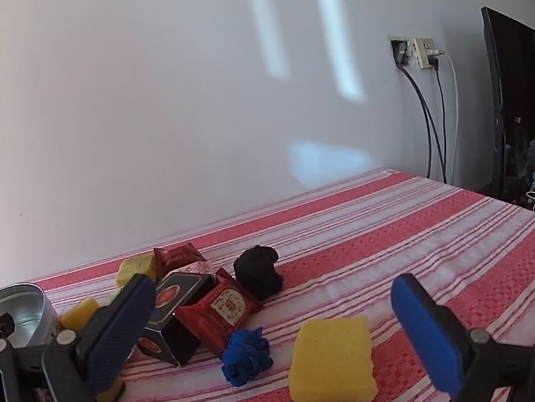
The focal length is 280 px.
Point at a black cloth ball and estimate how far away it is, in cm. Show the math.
Pixel: (257, 272)
Endpoints: (243, 252), (280, 291)
Size in pixels = √((280 - 243)² + (291 - 252)²) = 54 px
Actual size ≈ 6.1 cm
Distance = focal length × actual size / size in pixels = 280 × 6.1 / 54 = 31.6 cm
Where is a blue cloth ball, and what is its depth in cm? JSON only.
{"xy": [246, 355], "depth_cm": 19.9}
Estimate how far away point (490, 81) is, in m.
0.739
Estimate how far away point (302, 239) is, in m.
0.416
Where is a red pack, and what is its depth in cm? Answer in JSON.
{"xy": [227, 307], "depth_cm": 25.1}
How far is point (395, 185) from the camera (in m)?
0.524
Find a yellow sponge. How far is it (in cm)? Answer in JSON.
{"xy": [334, 360], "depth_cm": 17.2}
